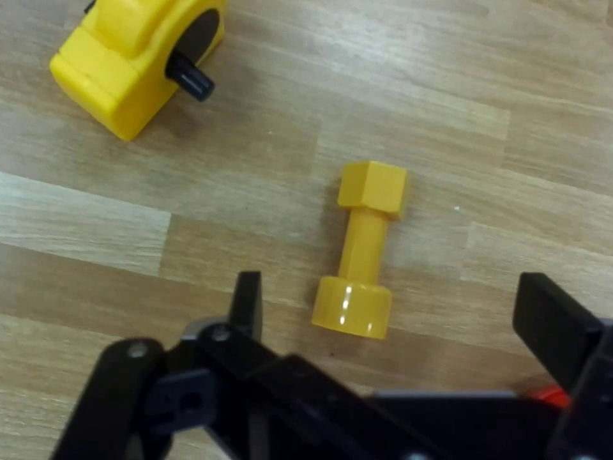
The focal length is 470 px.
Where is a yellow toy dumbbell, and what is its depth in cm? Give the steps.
Position in the image: (352, 304)
Edges: (347, 332), (381, 163)
Apparent size = sqrt((381 - 347)**2 + (332 - 163)**2) = 172 px
True size ~ 6.6 cm
Distance from the camera = focal length * true size / apparent size = 470 * 6.6 / 172 = 18.0 cm
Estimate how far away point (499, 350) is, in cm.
21.0
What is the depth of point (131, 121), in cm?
17.6
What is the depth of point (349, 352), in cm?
20.1
